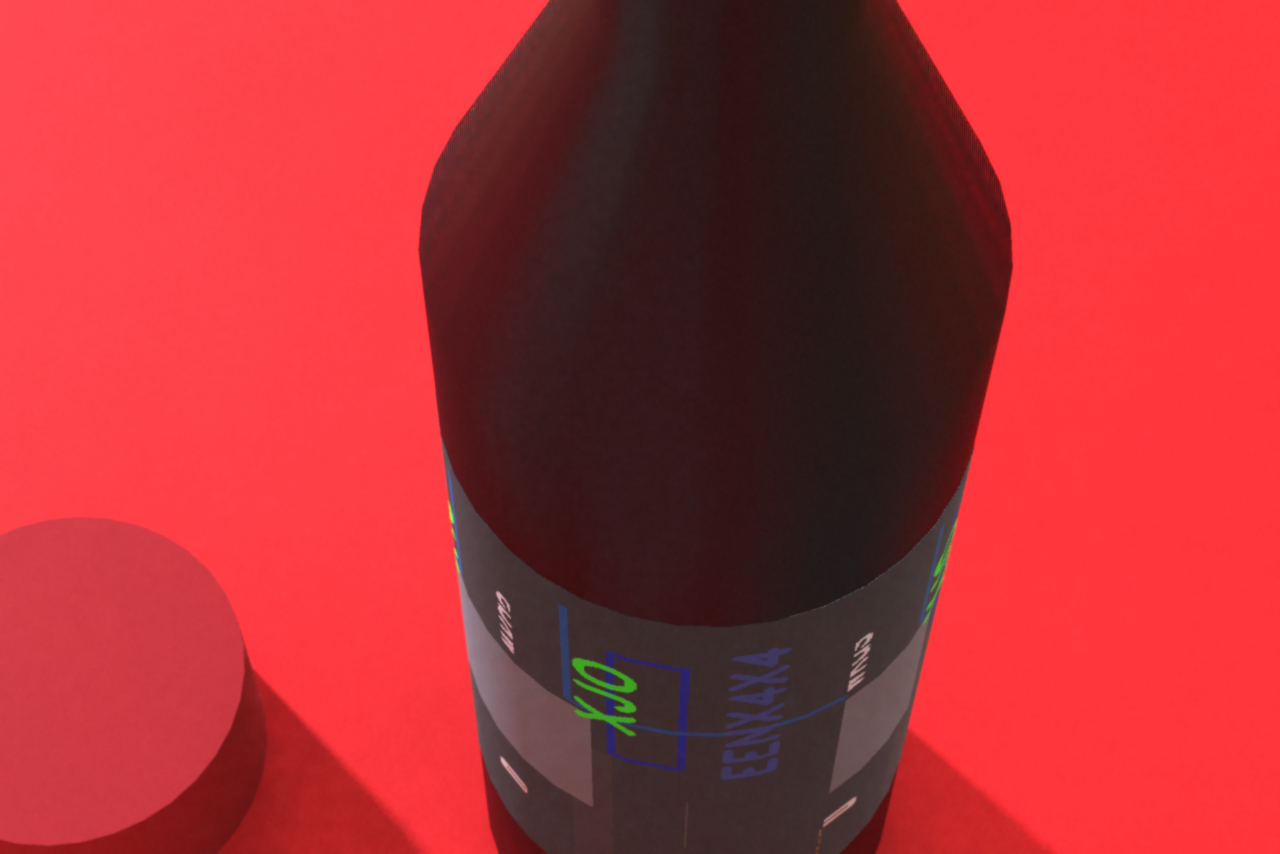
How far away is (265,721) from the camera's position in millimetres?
502

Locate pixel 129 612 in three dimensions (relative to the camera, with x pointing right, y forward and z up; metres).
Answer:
(-0.093, 0.477, -0.034)

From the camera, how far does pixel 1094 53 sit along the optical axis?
583 mm

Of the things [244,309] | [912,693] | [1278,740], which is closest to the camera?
[912,693]

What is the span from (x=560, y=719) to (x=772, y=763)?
1.28 inches

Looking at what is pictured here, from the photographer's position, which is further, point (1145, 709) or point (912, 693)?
point (1145, 709)

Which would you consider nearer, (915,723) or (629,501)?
(629,501)

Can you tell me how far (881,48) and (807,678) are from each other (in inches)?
4.29

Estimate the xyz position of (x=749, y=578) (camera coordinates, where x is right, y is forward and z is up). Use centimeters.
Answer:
(1.4, 33.6, -1.9)

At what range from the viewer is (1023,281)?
0.554 m

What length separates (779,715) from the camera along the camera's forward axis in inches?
14.86

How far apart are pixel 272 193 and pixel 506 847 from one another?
0.164 m

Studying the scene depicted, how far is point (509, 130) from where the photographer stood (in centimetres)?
30.8

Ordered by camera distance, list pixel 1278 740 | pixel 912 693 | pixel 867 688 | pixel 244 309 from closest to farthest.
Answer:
pixel 867 688 → pixel 912 693 → pixel 1278 740 → pixel 244 309

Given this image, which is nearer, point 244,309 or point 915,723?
point 915,723

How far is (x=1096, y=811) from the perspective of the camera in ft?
1.624

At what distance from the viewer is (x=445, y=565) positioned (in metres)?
0.520

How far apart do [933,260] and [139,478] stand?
10.18 inches

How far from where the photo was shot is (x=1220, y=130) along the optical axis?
573mm

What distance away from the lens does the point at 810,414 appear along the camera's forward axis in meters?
0.311

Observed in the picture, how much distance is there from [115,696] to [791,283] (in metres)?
0.213

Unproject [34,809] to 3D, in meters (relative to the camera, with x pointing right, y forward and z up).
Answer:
(-0.106, 0.458, -0.067)

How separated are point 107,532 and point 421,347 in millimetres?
88
